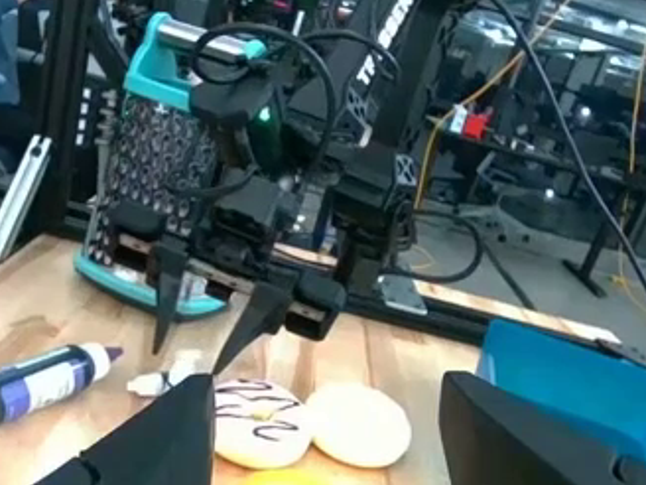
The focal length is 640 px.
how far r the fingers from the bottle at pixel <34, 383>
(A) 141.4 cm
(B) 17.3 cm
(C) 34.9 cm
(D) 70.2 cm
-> C
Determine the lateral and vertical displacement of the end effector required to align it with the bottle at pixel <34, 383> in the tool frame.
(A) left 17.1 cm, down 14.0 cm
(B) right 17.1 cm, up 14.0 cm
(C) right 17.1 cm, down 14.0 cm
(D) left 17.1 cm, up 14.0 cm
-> A
